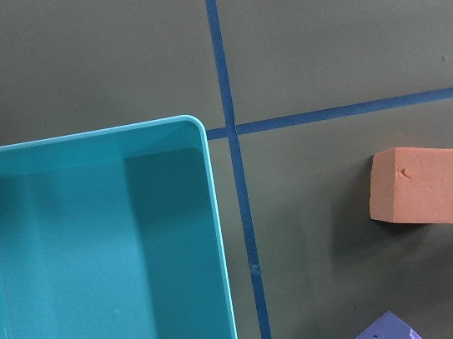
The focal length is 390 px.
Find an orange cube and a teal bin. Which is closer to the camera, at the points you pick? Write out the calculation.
Orange cube: pixel (419, 185), depth ≈ 30.9 cm
Teal bin: pixel (88, 286), depth ≈ 38.3 cm
Comparison: 30.9 < 38.3
Answer: orange cube
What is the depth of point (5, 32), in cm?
38.0
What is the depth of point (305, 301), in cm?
37.6
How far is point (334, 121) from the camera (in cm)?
36.8
